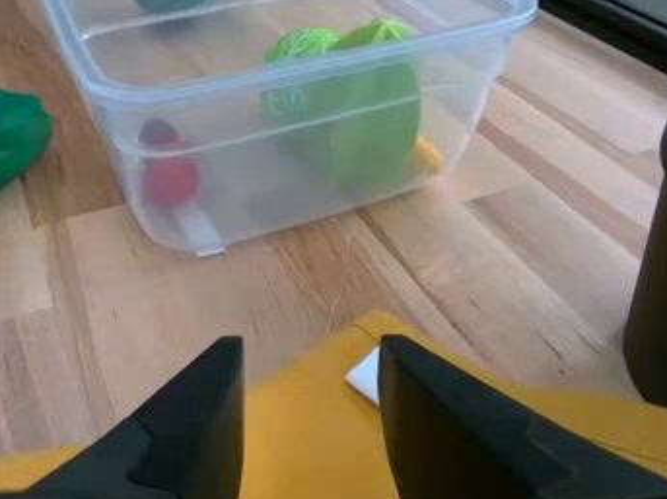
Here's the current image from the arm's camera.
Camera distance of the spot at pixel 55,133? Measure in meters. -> 0.313 m
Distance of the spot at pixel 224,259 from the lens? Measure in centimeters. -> 25.6 cm
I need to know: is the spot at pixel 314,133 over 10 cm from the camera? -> yes
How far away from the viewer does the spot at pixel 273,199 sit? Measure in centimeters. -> 25.1 cm
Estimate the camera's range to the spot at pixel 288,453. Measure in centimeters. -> 18.3 cm
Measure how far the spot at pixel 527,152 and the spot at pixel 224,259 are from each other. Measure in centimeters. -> 16.7 cm
